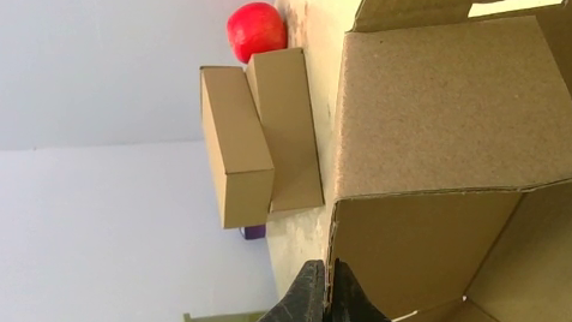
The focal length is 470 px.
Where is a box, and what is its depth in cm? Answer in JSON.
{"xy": [256, 112], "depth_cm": 53.7}
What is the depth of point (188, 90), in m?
0.801
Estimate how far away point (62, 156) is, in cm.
86.8
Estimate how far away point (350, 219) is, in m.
0.150
